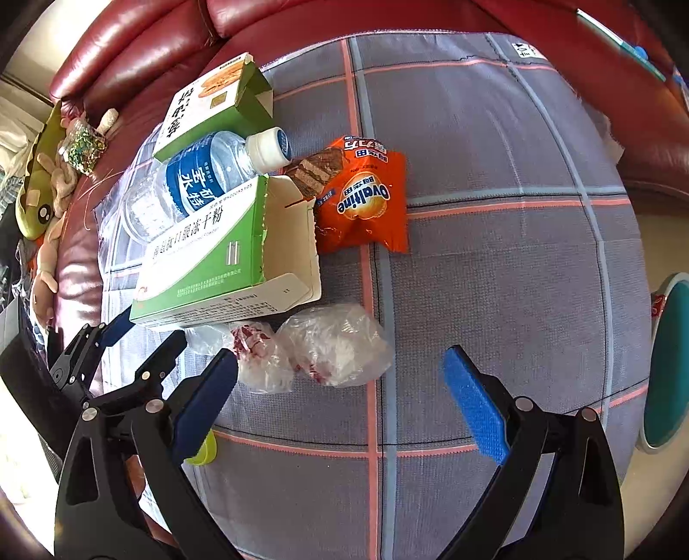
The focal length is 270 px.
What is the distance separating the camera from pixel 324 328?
14.2 cm

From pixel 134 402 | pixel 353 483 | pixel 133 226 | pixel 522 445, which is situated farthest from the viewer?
pixel 133 226

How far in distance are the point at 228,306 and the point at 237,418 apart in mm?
97

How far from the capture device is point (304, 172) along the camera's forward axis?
0.166 metres

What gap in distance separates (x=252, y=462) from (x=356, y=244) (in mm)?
180

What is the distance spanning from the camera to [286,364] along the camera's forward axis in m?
0.137

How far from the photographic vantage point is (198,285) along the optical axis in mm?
137

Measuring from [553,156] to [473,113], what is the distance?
73 mm

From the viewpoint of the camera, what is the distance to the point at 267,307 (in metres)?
0.138

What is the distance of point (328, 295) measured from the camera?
16.7 cm

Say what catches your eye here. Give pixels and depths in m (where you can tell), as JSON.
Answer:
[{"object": "teal bin", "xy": [670, 366]}, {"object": "long box", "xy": [207, 263], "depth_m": 0.139}, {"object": "orange Ovaltine wrapper", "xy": [362, 203], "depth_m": 0.141}]

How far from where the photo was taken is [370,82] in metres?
0.194

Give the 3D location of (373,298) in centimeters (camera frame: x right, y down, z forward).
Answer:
(2.0, 1.2, 15.9)

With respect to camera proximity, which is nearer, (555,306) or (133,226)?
(555,306)

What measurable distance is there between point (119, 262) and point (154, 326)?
176 mm

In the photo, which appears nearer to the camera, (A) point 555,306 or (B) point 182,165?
(A) point 555,306

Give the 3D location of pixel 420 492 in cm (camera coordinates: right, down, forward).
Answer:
(5.2, 14.0, 12.5)

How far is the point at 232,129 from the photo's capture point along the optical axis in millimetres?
164
